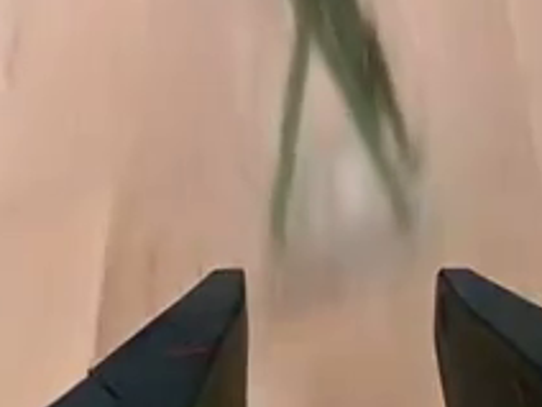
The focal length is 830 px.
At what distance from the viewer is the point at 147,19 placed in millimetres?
324

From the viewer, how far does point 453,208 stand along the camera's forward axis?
0.853ft

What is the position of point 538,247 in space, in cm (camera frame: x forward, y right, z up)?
(24.9, 8.0, -1.3)

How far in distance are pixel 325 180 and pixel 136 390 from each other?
0.205m

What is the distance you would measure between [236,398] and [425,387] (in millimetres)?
156

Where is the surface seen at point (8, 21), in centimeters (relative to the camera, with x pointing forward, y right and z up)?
(33.5, -10.7, 7.4)

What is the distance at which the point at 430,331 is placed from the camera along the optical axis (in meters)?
0.241

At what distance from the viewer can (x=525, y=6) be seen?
0.976 feet

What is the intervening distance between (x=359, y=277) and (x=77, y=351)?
89mm

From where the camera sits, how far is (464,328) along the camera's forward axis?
0.096 metres

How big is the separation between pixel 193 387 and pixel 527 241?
7.79 inches

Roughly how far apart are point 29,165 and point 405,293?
141 millimetres

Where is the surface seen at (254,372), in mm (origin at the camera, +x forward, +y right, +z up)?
(243, -5, -49)

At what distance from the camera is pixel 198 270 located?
26.4 cm

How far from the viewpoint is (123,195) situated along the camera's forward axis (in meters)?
0.283

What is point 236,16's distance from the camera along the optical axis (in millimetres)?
317

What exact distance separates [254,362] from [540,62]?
14.2cm

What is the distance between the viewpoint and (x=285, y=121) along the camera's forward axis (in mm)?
288

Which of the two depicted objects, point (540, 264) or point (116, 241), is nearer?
point (540, 264)
